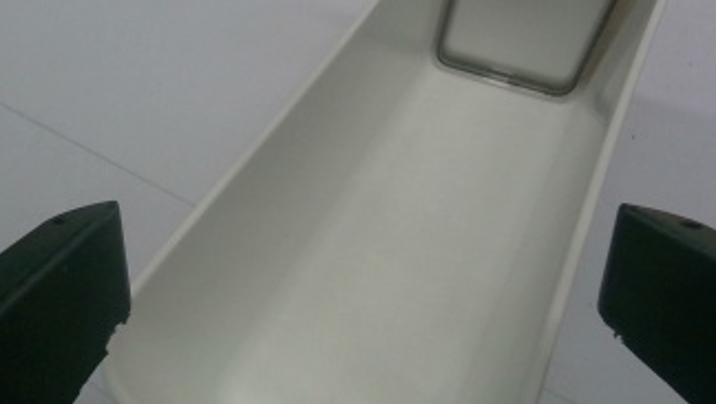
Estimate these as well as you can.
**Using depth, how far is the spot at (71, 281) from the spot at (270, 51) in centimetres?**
26 cm

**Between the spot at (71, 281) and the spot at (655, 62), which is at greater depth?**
the spot at (655, 62)

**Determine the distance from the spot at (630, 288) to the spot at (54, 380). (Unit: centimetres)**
9 cm

